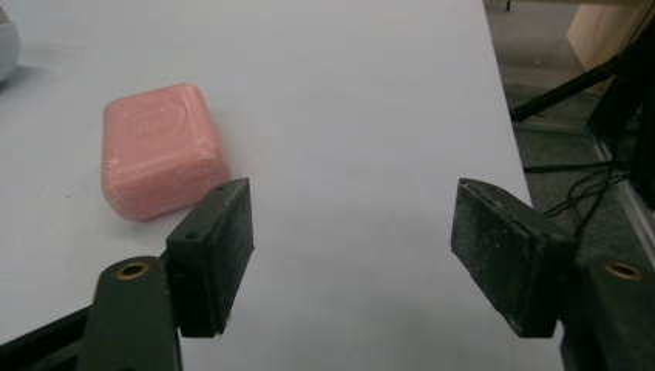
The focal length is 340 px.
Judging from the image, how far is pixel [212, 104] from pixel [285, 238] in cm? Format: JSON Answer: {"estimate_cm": 12.4}
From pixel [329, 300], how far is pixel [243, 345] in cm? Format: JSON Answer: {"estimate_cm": 3.3}
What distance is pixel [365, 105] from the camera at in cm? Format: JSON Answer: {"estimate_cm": 21.0}
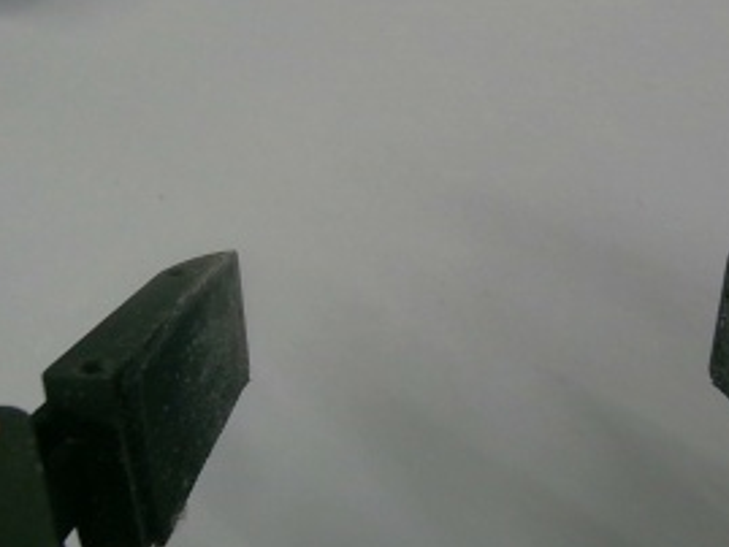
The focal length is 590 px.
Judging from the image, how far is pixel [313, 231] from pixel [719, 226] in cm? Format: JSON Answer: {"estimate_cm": 10.2}
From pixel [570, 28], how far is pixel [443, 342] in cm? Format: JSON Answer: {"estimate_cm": 12.7}
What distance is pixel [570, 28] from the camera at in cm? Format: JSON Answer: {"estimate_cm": 19.1}
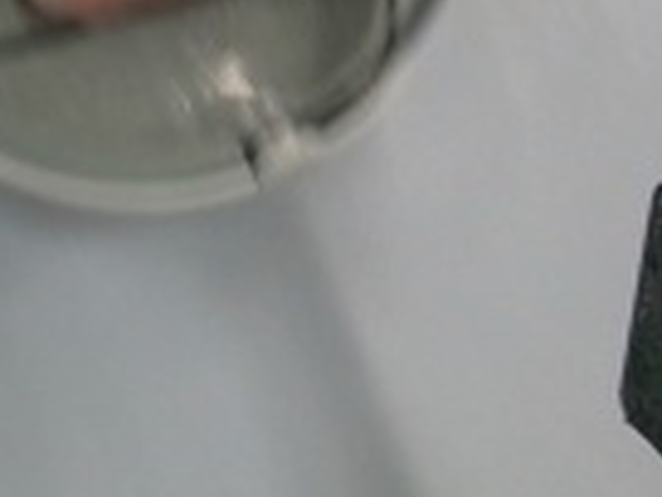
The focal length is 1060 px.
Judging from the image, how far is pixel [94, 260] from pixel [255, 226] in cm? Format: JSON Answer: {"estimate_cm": 2.7}
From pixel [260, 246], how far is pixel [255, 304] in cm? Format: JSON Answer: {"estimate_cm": 1.0}
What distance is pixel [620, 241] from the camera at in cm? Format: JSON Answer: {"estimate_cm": 18.0}
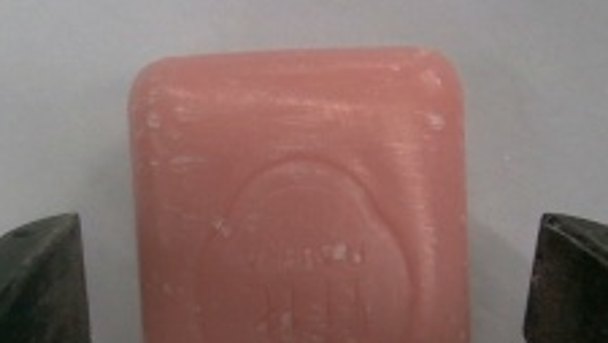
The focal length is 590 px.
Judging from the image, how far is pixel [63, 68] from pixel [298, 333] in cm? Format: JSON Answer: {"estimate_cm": 6.9}
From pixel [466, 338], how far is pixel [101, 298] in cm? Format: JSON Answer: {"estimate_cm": 6.8}
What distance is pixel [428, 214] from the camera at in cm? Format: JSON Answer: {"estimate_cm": 8.5}
